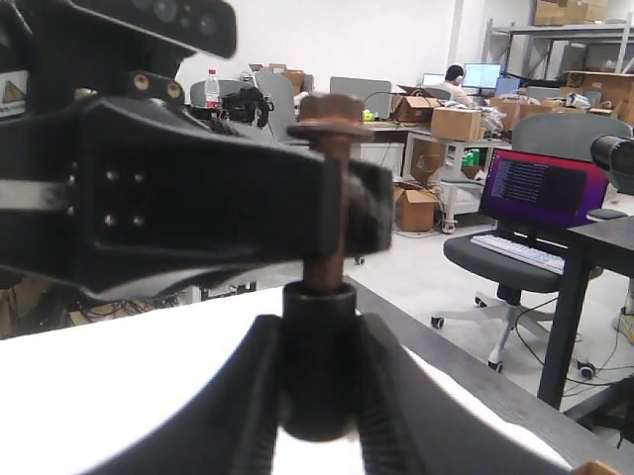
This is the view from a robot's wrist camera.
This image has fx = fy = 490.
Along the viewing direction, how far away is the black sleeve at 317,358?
10.5 cm.
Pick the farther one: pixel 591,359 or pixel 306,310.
Pixel 591,359.
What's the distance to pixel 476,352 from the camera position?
204.9 cm.
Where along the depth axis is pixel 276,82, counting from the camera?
274.4 cm.
